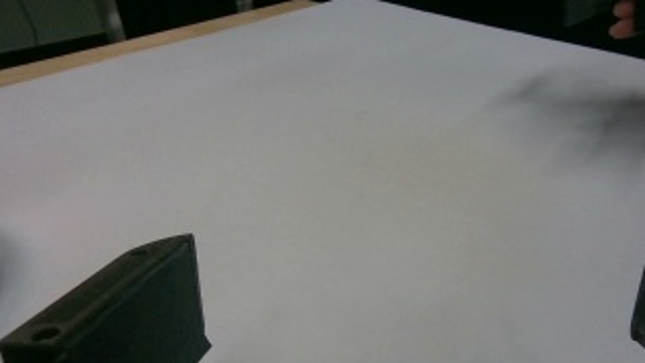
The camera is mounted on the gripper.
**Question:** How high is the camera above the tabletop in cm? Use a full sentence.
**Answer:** The camera is 15.7 cm above the tabletop.

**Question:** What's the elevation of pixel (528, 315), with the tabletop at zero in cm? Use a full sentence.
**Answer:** Measured up from the tabletop, pixel (528, 315) is at 0.0 cm.

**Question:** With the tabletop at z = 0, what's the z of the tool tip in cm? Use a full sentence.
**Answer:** The tool tip's height over the tabletop is 7.9 cm.

